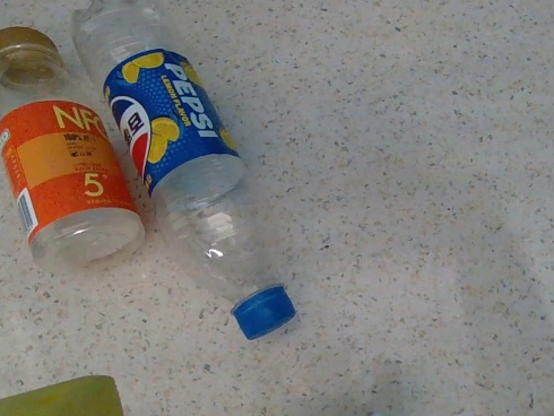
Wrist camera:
### Sliding the Pepsi bottle at [176, 127] away from the orange-labelled bottle at [63, 166]? Push it left or right, as the camera sees it?
right

### Want the Pepsi bottle at [176, 127] farther from the image centre? Push it from which side, right or left?
right

### What sign is the orange-labelled bottle at [63, 166]'s horizontal offset from centre if leftward counts as positive, negative or positive?
positive

